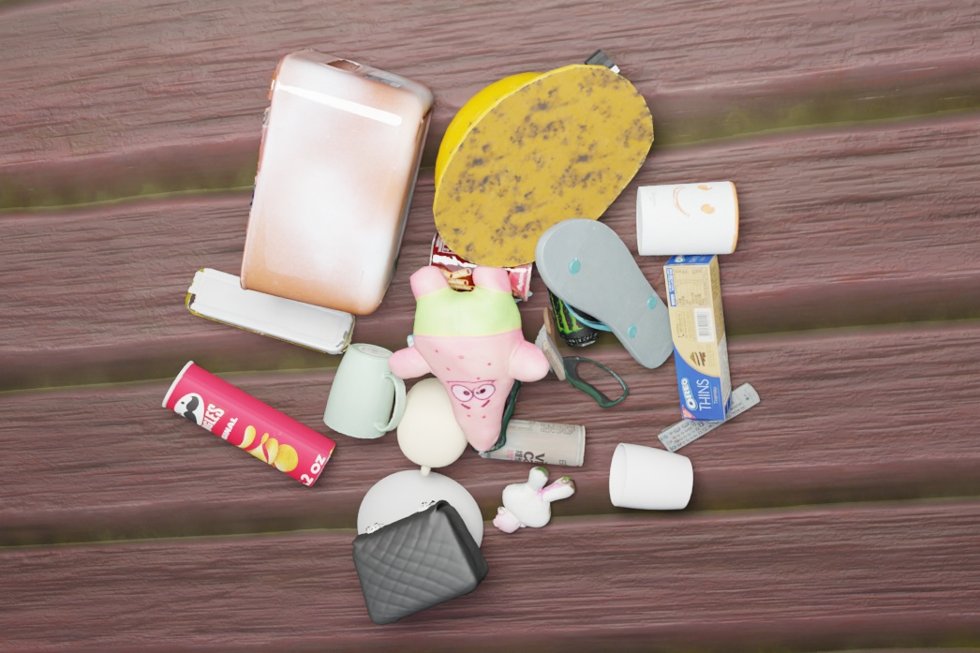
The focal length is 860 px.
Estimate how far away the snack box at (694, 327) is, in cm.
104.2
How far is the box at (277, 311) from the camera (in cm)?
109.4
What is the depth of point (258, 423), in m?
1.105
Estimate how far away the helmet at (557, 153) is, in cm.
94.9
